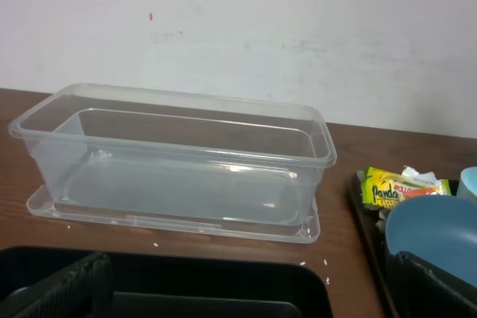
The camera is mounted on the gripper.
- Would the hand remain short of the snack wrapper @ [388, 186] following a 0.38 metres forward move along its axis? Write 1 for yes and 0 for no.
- 0
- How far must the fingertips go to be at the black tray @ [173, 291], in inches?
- About 7.4 inches
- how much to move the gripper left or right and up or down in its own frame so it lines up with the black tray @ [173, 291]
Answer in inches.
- Left by 2.6 inches, then down by 5.5 inches
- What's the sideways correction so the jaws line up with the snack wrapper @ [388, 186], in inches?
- Right by 6.5 inches
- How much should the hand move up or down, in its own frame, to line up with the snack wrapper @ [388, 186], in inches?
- Down by 4.2 inches
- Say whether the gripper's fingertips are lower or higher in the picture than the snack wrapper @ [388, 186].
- Lower
